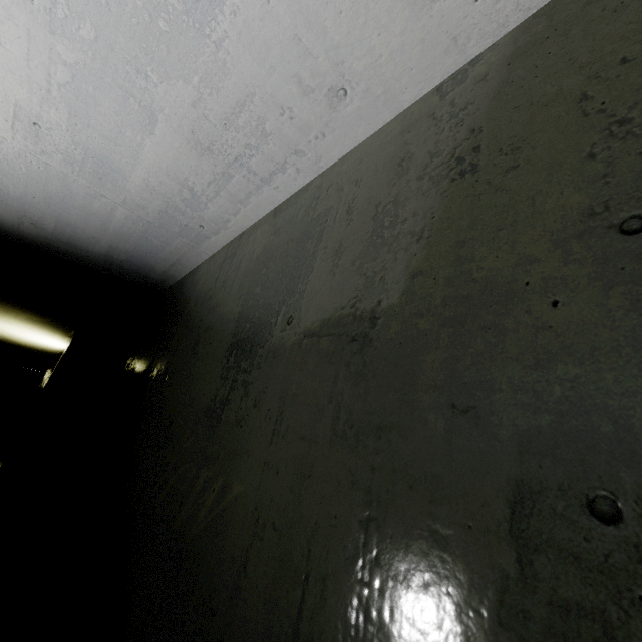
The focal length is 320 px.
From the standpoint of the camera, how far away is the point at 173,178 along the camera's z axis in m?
2.06

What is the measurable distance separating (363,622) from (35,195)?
135 inches

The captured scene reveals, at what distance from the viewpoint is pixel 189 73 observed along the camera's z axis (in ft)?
4.72

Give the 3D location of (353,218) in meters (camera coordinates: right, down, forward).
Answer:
(0.13, -0.42, 1.31)

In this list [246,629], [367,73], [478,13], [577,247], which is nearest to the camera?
[577,247]

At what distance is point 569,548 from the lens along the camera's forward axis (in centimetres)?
48

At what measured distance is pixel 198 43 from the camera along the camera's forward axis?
1319 mm

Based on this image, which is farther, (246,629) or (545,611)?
(246,629)

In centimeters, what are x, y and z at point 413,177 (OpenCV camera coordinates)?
(33, -51, 113)

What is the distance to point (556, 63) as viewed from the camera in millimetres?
870

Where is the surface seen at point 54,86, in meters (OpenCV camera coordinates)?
(-1.36, -1.19, 1.63)

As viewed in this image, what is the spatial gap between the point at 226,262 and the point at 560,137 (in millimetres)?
2056

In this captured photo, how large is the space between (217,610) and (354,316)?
979mm

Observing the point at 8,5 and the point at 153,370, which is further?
the point at 153,370

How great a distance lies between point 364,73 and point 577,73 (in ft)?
2.54

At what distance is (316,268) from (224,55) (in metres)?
0.96

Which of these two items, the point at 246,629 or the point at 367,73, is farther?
the point at 367,73

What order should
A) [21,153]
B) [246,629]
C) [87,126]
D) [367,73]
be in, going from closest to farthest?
[246,629]
[367,73]
[87,126]
[21,153]

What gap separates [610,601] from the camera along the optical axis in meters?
0.43

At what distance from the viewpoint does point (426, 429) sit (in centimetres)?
71

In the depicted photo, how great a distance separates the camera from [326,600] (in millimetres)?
720

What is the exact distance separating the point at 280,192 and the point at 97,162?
1.21m

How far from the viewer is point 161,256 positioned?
120 inches
